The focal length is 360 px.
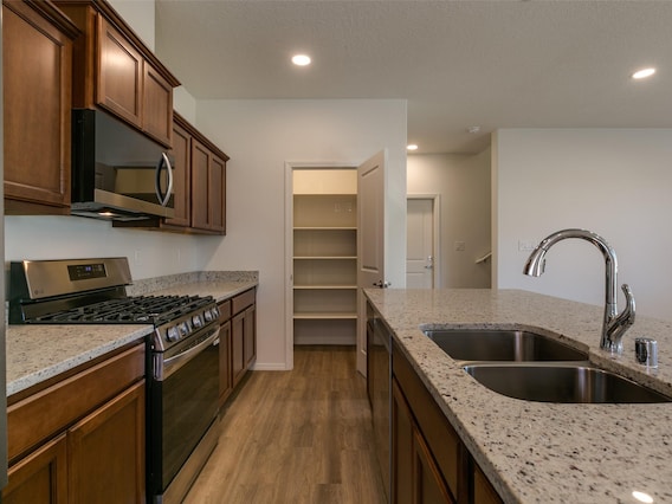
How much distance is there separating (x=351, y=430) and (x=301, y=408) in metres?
0.48

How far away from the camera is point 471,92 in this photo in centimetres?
339

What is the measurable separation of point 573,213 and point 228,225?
4.00 meters

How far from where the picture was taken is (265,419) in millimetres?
2495

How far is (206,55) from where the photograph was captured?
273 centimetres

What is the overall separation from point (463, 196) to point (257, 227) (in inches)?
131

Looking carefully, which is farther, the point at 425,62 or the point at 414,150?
the point at 414,150

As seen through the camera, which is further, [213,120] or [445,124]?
[445,124]

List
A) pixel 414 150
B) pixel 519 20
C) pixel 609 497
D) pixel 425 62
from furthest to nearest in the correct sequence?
pixel 414 150, pixel 425 62, pixel 519 20, pixel 609 497

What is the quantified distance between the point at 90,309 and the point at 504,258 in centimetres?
412

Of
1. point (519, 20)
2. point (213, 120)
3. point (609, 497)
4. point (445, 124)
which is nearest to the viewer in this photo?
point (609, 497)

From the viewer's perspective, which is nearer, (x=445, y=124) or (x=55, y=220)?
(x=55, y=220)

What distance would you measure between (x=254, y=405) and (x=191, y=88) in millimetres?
2840

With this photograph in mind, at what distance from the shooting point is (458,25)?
238 centimetres

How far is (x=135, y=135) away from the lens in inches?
68.7

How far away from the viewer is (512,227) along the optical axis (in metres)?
4.31

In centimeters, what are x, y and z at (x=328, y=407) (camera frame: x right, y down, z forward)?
(-6, 117, 268)

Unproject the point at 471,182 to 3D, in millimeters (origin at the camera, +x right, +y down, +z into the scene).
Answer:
(2041, -1042, 5404)

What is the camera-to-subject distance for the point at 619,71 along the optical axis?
3.01 m

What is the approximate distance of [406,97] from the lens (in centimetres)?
350

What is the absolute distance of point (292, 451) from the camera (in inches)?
82.9

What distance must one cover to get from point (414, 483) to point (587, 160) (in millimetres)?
4681

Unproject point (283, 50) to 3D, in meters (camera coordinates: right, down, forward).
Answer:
(-0.40, -1.52, 2.68)
